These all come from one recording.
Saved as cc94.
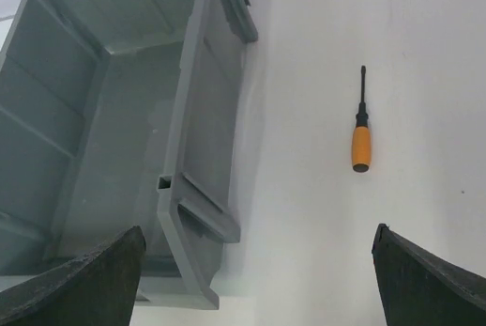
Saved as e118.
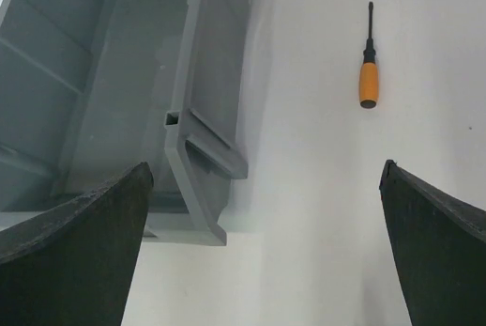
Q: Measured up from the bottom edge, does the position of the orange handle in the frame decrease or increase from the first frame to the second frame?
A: increase
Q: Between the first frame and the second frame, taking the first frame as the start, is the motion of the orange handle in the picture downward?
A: no
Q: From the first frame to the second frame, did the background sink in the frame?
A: no
